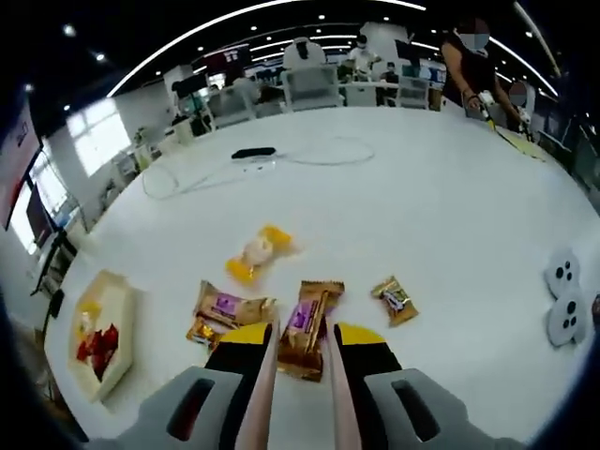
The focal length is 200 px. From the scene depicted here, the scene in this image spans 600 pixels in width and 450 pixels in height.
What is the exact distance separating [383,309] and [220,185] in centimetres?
34.8

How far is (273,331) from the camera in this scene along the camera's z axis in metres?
0.091

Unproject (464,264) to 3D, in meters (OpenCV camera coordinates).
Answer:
(0.171, 0.034, 0.158)

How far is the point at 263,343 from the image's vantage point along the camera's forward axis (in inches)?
3.07

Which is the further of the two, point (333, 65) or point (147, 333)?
point (333, 65)

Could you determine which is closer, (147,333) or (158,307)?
(147,333)

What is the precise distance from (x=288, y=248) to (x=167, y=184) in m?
0.453

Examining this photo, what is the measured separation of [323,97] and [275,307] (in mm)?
1733

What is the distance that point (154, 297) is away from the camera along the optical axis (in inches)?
7.44

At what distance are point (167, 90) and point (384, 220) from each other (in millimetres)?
6722

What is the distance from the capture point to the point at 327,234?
0.221 m

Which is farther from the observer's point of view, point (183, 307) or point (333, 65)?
point (333, 65)

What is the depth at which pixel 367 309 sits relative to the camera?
153mm

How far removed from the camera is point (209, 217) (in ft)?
0.940

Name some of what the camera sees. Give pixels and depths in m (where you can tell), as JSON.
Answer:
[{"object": "black cable", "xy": [253, 153]}, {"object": "yellow packet", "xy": [255, 251], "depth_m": 0.197}, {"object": "gold-and-purple packet", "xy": [304, 323], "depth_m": 0.135}, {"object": "round white table", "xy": [450, 216], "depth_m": 0.208}, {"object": "similar packet", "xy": [225, 309], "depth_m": 0.153}]

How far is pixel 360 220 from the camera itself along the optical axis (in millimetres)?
229

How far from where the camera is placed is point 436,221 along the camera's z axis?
0.678ft

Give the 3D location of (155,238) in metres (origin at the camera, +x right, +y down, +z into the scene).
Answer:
(-0.259, 0.010, 0.276)
